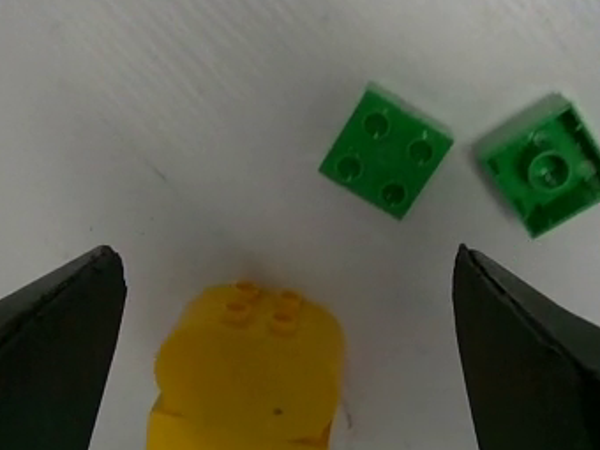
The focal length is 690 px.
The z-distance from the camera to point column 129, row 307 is twenty-seven centimetres.
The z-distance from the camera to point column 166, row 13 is twenty-three centimetres.
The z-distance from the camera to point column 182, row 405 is twenty-four centimetres.
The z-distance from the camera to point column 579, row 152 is twenty-one centimetres.
